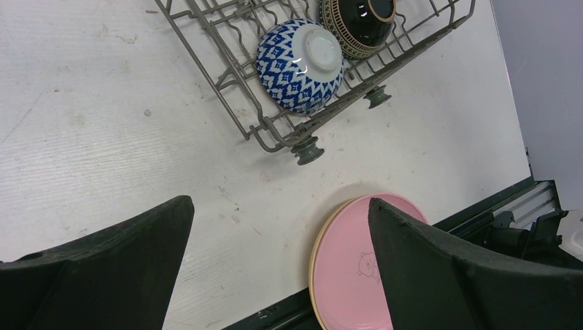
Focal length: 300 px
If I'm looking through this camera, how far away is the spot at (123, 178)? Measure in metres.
Around 0.285 m.
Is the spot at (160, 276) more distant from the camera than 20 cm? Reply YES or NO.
NO
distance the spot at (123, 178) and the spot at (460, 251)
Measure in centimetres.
It comes to 29.2 cm.
